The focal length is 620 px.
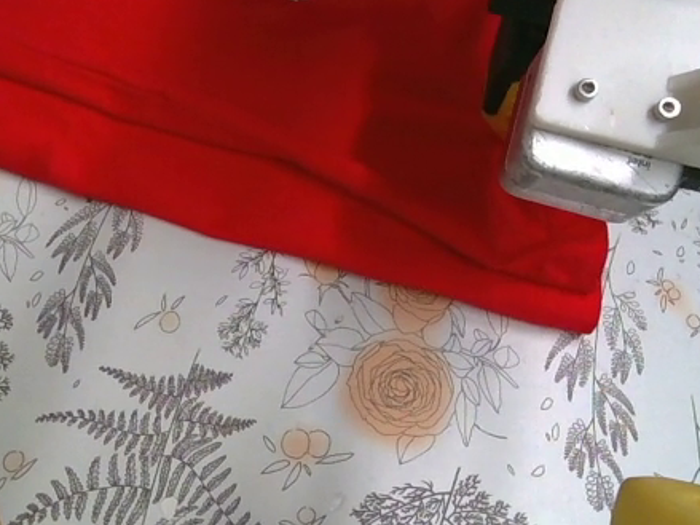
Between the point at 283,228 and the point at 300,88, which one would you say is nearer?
the point at 283,228

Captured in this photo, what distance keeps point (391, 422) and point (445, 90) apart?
153 millimetres

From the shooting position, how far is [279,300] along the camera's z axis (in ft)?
0.79

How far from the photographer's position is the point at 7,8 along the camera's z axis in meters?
0.28

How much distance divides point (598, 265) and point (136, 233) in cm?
18.5

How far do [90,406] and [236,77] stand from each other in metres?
0.16

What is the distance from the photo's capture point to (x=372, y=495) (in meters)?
0.21

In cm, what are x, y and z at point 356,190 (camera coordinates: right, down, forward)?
(0.2, -3.0, 26.0)

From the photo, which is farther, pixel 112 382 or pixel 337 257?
pixel 337 257

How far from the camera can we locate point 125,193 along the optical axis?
25.3 centimetres

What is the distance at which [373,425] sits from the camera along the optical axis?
0.733 feet

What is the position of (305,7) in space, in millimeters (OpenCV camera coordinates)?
(-22, -124, 306)

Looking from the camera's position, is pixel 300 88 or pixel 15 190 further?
pixel 300 88

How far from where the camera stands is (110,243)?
0.25 metres

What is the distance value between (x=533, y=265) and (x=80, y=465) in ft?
0.61

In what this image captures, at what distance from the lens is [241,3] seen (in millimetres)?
301

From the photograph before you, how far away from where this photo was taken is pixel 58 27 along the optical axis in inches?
10.96

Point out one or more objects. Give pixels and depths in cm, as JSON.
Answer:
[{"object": "red t-shirt", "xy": [179, 75], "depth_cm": 27.4}]
